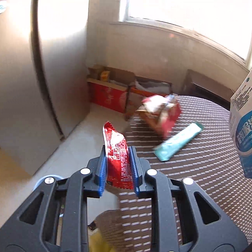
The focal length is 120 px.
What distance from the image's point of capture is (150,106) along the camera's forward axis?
0.23 meters

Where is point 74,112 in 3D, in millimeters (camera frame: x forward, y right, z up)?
(989, -450, 114)

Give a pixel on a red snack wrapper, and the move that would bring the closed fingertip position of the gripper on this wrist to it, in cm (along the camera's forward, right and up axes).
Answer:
[116,153], offset (-2.1, -0.1, 0.4)

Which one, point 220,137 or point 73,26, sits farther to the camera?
point 73,26

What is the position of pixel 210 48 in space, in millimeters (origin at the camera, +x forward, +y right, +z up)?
(705, 775, 678)

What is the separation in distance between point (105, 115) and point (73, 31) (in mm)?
894

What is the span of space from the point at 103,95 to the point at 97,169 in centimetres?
124.0

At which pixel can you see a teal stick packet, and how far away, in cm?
(178, 141), 22.1 cm

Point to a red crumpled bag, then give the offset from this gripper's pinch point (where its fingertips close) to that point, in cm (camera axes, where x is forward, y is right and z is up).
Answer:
(163, 114), offset (8.6, 7.7, 5.0)

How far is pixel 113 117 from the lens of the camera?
4.158ft

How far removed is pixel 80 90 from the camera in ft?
3.18

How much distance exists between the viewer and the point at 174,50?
2.861ft

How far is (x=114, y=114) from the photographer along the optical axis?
1.30 m

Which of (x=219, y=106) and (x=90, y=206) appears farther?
(x=90, y=206)

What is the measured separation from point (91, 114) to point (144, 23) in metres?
1.09

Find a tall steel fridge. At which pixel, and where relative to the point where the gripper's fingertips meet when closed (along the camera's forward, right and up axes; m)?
(21, 81), offset (0.267, -0.514, 0.247)

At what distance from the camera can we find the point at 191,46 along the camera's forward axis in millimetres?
781

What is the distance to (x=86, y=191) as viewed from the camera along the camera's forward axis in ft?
0.22

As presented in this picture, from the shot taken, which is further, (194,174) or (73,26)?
(73,26)

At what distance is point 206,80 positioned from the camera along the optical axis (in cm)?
77.8

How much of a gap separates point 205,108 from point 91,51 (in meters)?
1.32
